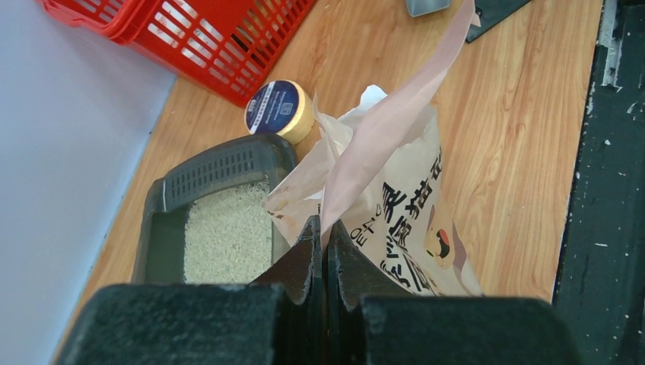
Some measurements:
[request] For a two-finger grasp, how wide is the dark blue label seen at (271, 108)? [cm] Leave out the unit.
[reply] 9.4
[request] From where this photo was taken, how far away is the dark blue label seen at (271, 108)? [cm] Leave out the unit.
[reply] 49.3
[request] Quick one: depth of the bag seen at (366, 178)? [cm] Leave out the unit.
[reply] 12.7
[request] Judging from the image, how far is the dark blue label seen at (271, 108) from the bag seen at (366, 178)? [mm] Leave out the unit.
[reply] 396
